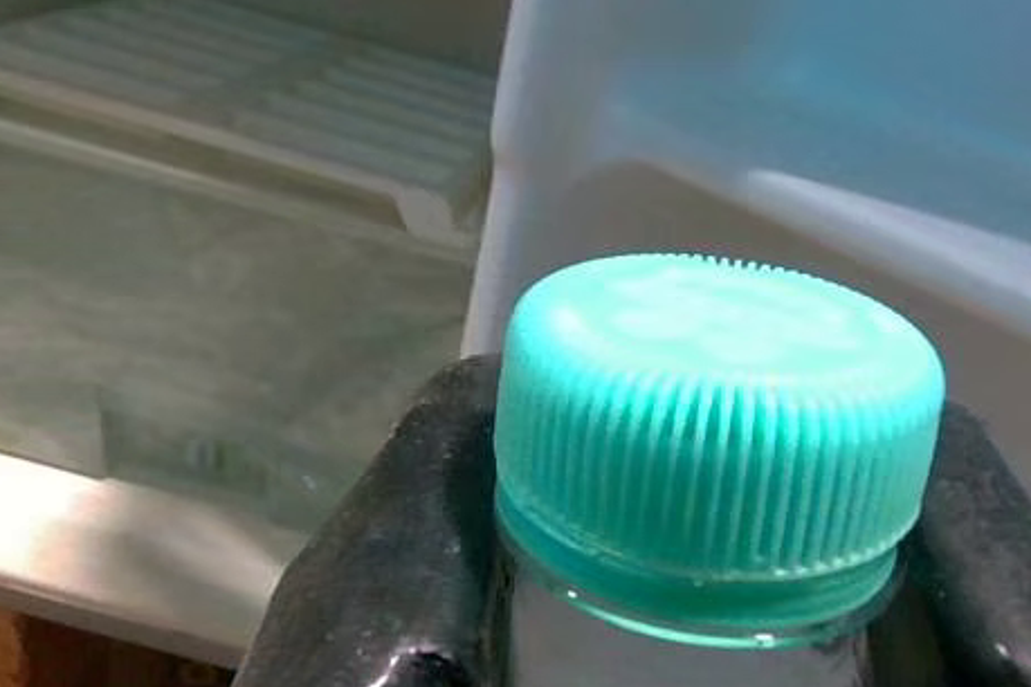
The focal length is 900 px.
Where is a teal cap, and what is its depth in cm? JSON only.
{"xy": [717, 427], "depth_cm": 5.8}
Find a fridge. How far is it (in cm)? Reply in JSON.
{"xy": [268, 84], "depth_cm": 52.8}
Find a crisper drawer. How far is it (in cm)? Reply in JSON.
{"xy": [167, 315], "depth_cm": 51.4}
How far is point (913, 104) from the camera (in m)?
0.215
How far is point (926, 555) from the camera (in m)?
0.064
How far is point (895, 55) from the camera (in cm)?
21.6
